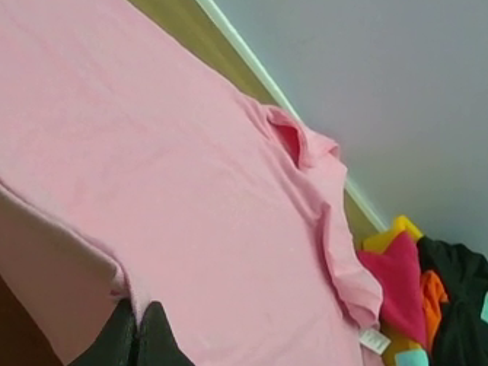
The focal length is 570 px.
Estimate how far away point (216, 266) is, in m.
0.497
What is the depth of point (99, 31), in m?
0.478
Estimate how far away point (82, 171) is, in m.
0.412
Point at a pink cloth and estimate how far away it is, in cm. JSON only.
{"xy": [395, 267], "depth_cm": 67.7}
